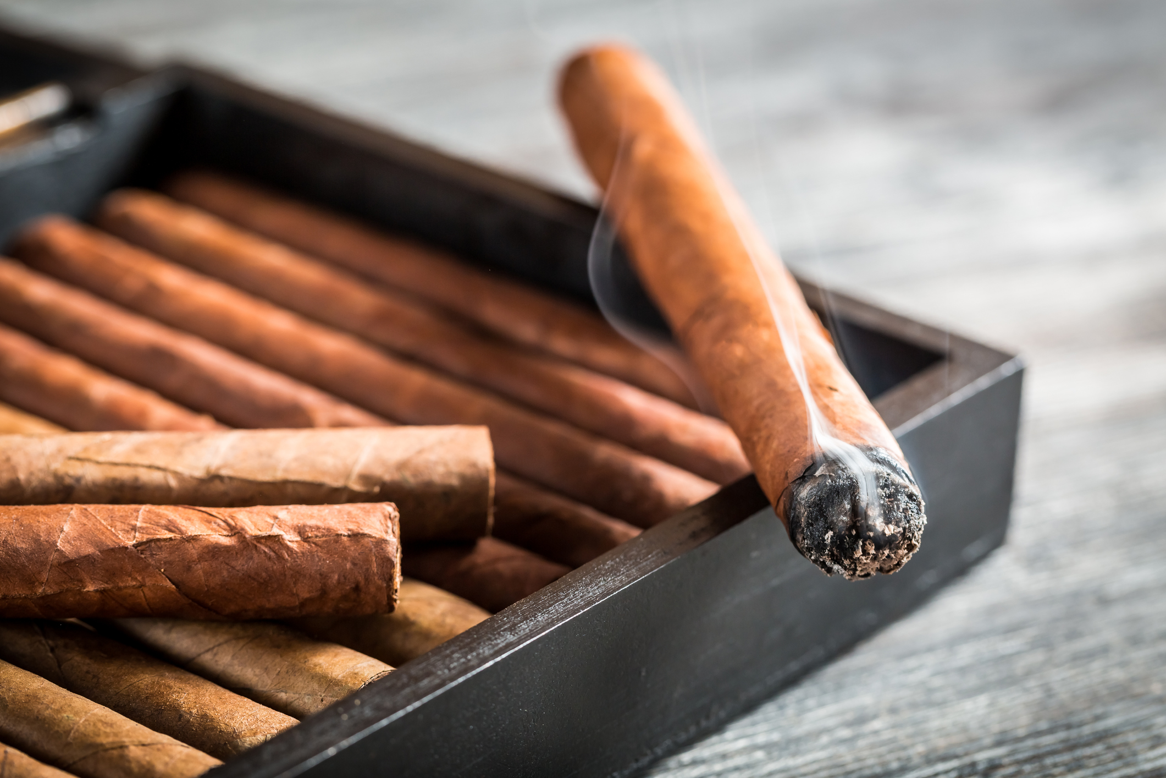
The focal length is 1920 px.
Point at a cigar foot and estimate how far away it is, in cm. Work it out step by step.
Location: (851, 520)
Edges: (786, 509), (925, 524)
Apparent span = √((925 - 786)² + (524 - 509)²) = 140 px
Real span ≈ 1.8 cm
Depth = focal length · real span / apparent span = 1920 · 1.8 / 140 = 24.7 cm
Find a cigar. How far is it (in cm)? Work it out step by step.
Location: (366, 374)
Edges: (22, 235), (692, 503)
Apparent span = √((692 - 22)² + (503 - 235)²) = 722 px
Real span ≈ 12.2 cm
Depth = focal length · real span / apparent span = 1920 · 12.2 / 722 = 32.4 cm
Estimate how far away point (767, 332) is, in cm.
27.7
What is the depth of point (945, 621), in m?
0.307
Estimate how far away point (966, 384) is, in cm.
28.6
